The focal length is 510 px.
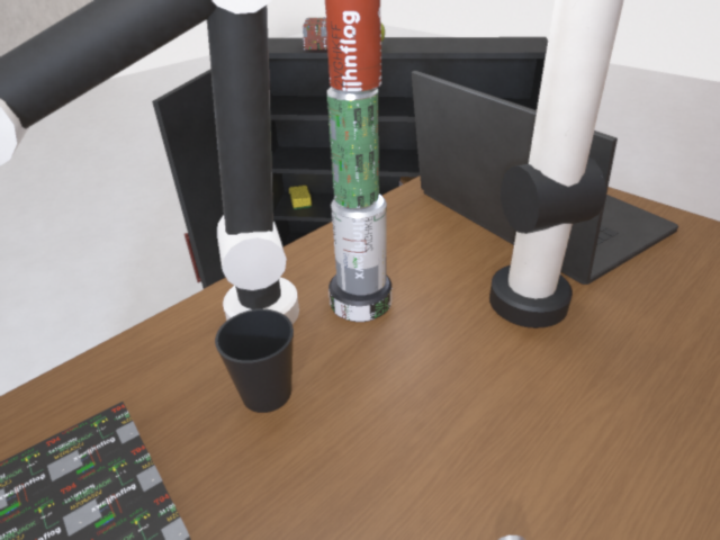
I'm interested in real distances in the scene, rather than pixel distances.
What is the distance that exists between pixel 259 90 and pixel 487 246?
0.45 meters

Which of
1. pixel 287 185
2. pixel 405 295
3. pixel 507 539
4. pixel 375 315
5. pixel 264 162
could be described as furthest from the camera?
pixel 287 185

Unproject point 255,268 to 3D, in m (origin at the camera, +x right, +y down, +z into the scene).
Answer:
(-0.121, -0.002, 0.597)

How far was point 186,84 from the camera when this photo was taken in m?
1.19

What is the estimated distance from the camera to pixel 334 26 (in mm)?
480

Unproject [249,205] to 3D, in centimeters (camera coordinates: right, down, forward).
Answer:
(-12.1, -7.1, 56.3)

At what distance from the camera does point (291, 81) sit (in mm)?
1619

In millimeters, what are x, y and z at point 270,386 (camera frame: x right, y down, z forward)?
(-93, 120, 531)

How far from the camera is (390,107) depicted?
1530mm

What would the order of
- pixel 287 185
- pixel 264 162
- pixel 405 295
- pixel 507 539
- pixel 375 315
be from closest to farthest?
pixel 507 539 < pixel 264 162 < pixel 375 315 < pixel 405 295 < pixel 287 185

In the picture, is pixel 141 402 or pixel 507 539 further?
pixel 141 402

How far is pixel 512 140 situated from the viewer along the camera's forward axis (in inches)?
27.46

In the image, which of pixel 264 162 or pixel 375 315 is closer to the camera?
pixel 264 162

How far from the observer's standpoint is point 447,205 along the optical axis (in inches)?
35.59

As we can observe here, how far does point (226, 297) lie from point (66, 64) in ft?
1.06

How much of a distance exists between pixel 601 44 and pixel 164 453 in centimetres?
58.1

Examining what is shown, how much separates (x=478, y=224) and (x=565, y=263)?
170mm

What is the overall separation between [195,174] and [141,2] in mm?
877

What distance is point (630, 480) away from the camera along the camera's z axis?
0.48 metres

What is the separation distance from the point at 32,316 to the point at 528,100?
6.178 ft

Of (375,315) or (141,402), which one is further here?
(375,315)

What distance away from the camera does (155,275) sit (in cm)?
208.6

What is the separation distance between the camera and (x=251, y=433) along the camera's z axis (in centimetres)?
54.0
